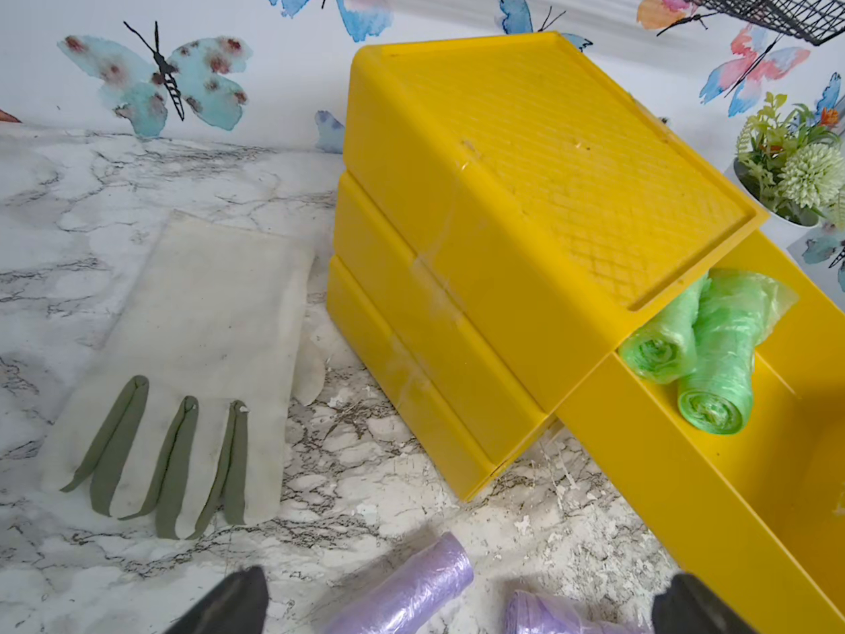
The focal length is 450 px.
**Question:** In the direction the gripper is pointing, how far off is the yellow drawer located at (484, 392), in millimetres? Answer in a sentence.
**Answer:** In the gripper's forward direction, the gap from the tips to the yellow drawer located at (484, 392) measures 165 mm.

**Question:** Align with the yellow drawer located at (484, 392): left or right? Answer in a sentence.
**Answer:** With the gripper as reference, the yellow drawer located at (484, 392) sits to the right.

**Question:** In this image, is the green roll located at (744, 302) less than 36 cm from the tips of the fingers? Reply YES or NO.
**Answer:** YES

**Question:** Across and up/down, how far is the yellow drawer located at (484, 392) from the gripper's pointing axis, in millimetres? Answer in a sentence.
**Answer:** The alignment correction needed for the yellow drawer located at (484, 392) in the tool frame is 16 mm to the right and 63 mm down.

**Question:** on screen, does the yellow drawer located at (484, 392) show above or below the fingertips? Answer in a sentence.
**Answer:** In the picture, the yellow drawer located at (484, 392) is above the fingertips.

